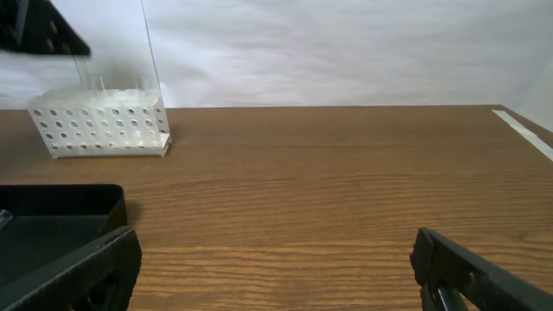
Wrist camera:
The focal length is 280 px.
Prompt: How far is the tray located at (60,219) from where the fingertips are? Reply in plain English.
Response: It's 34.8 cm.

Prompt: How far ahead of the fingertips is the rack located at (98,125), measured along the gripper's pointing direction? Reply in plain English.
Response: That'd be 29.5 cm.

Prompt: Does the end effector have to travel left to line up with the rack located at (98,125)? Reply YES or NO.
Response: YES

